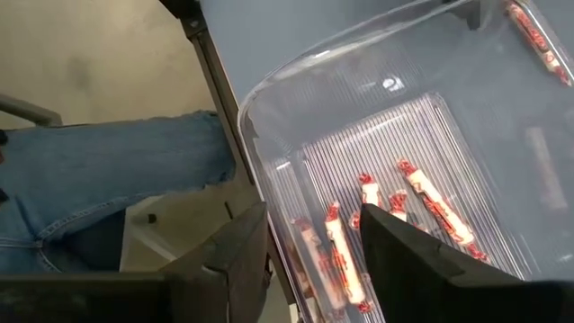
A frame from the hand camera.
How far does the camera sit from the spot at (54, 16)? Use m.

Around 1.429 m.

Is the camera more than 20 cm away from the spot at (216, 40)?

Yes.

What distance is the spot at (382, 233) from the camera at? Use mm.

Around 85 mm.

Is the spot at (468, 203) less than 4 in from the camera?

No.

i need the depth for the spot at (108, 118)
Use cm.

Around 127.3 cm.

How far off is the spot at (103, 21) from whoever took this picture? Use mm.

Around 1358 mm.

